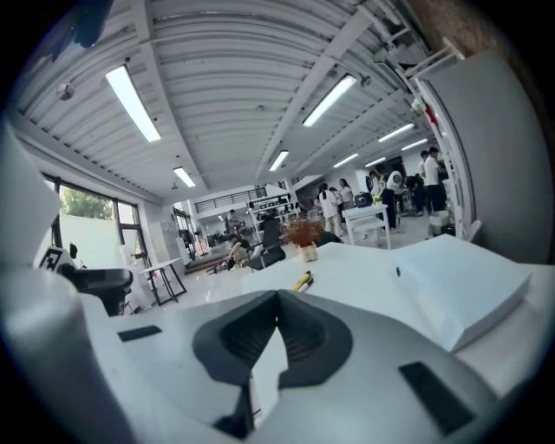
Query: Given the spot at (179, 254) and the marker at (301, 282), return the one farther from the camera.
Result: the spot at (179, 254)
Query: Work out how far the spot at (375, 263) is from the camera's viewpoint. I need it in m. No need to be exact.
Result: 0.43 m
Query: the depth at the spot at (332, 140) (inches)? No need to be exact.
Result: 138 in
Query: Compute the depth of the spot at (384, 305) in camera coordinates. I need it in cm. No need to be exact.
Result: 23 cm
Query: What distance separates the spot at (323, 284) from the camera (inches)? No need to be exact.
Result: 17 in
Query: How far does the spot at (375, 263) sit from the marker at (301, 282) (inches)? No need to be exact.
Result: 12 in
